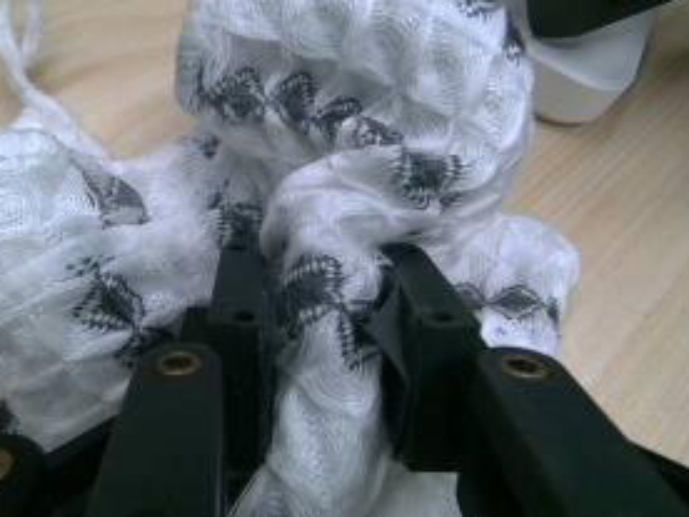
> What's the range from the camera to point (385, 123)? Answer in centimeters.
8.6 centimeters.
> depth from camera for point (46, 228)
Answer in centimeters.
8.1 centimeters.
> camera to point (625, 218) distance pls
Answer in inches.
6.4 inches.
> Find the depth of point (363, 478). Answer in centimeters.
7.6 centimeters.
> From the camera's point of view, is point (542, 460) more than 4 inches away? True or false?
False.
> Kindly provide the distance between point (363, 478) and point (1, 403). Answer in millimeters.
54 millimeters.
